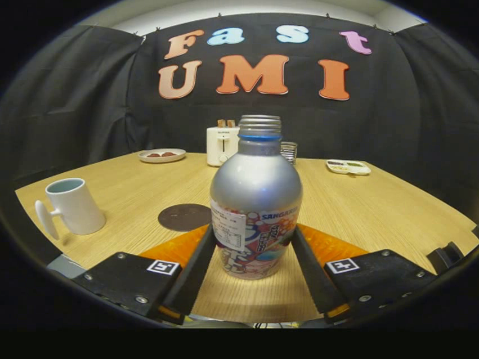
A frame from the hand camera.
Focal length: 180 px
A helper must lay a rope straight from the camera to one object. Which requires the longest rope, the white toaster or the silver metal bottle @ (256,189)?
The white toaster.

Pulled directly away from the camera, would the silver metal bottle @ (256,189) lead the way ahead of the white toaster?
No.

